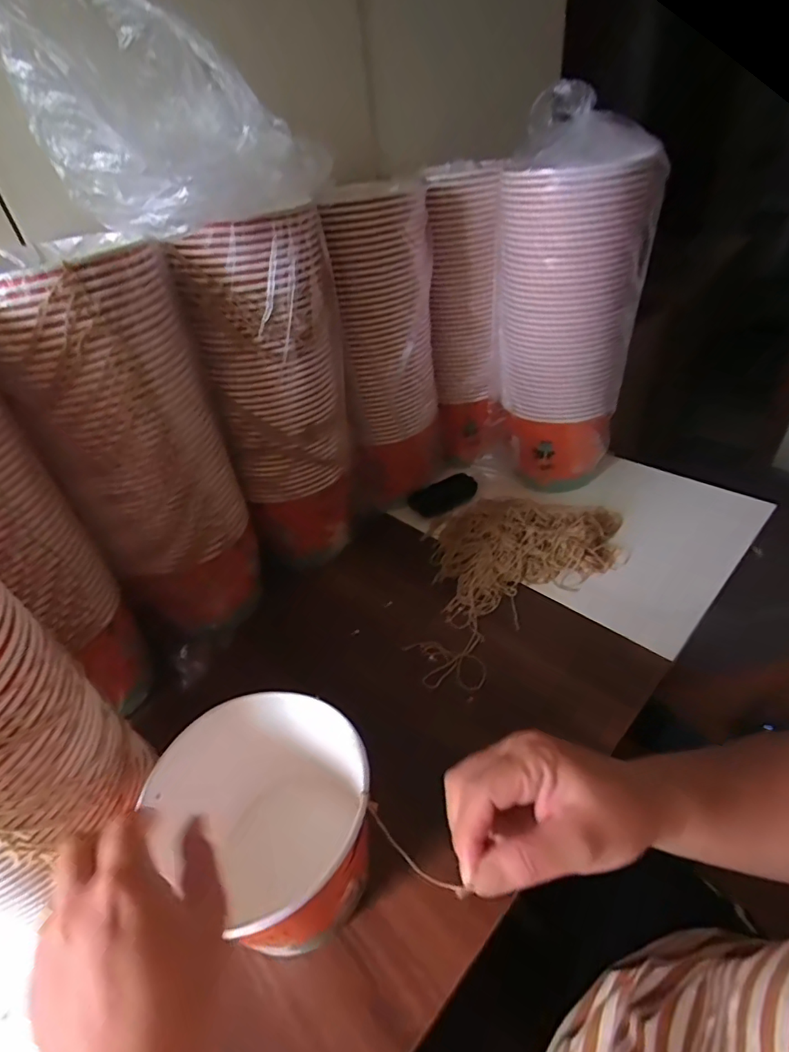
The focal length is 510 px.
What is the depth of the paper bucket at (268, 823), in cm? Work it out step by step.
Edge pixels: (263, 692), (265, 955)
Actual size ≈ 20.9 cm
Size in the image = √((265 - 263)² + (955 - 692)²) = 263 px
Distance from the camera = focal length · actual size / size in the image = 510 · 20.9 / 263 = 40.5 cm
